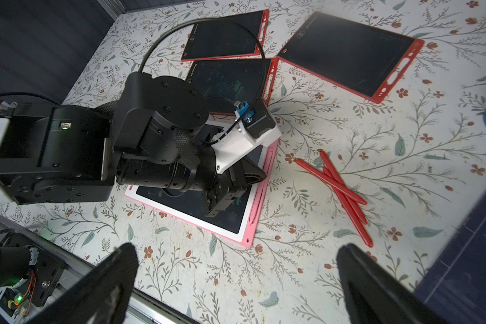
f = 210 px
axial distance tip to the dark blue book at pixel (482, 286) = 7 cm
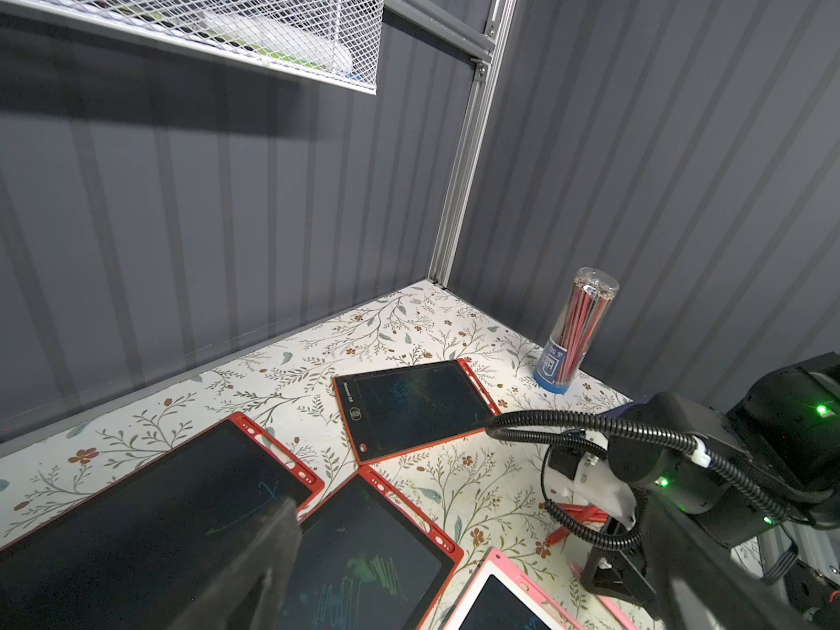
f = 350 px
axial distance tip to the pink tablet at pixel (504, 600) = 12 cm
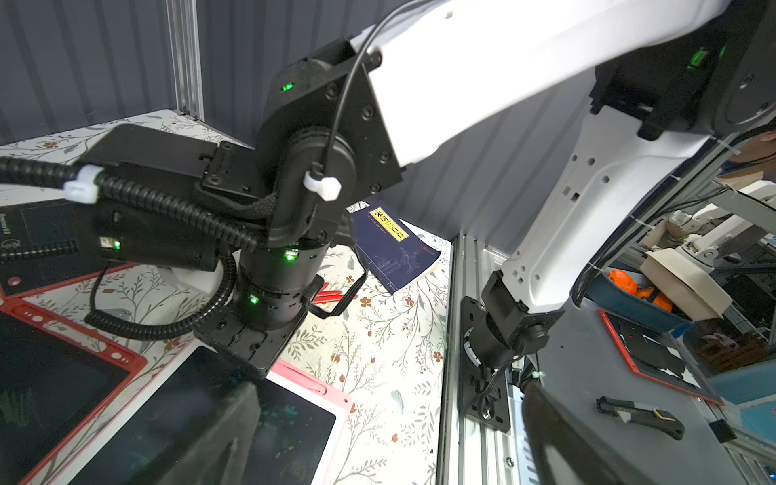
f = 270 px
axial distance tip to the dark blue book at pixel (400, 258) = 37 cm
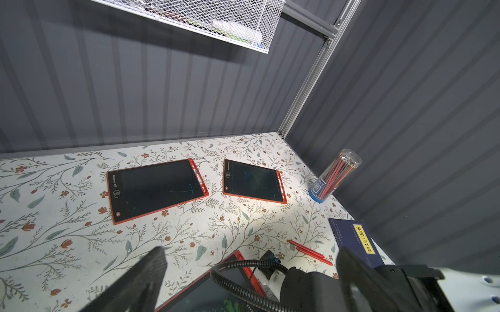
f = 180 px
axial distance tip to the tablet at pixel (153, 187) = 31 cm
